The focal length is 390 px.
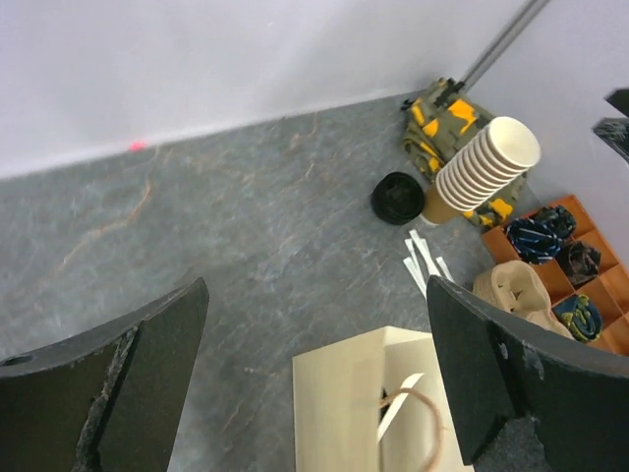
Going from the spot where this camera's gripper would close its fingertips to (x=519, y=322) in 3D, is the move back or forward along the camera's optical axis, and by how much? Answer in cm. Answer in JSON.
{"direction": "back", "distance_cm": 5.1}

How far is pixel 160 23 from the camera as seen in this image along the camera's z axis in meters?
0.454

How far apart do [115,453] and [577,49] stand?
0.965 metres

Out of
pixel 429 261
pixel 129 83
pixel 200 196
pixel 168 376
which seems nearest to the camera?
pixel 168 376

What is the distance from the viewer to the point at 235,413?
509 mm

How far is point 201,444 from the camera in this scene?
0.483 m

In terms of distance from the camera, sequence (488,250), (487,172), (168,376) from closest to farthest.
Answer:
(168,376), (487,172), (488,250)

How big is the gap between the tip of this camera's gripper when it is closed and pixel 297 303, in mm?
455

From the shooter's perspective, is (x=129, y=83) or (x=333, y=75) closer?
(x=129, y=83)

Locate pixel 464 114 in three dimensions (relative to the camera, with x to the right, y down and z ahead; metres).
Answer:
(0.317, -0.270, 0.842)

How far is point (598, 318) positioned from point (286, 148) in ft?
2.126

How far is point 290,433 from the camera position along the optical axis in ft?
1.708

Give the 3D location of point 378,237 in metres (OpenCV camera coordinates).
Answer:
(0.105, 0.000, 0.691)

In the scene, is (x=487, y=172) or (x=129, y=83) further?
(x=487, y=172)

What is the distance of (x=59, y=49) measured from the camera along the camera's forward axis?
424 millimetres

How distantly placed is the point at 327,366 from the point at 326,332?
170 millimetres

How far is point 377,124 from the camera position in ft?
2.632

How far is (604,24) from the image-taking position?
2.312ft

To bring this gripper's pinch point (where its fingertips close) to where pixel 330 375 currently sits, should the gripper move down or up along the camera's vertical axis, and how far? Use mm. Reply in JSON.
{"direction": "down", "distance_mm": 128}

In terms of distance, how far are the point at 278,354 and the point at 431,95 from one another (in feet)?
2.053

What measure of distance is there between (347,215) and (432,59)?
0.414 meters

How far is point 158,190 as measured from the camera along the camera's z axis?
59.5cm

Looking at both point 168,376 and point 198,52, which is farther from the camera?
point 198,52

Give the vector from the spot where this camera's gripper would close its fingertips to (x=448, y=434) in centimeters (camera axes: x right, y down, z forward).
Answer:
(13.4, 18.4, 24.3)

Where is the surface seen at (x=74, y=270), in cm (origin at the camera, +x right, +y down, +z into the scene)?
(-33.1, 4.5, 51.4)

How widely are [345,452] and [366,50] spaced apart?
0.633 m

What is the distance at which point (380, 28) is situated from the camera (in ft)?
2.133
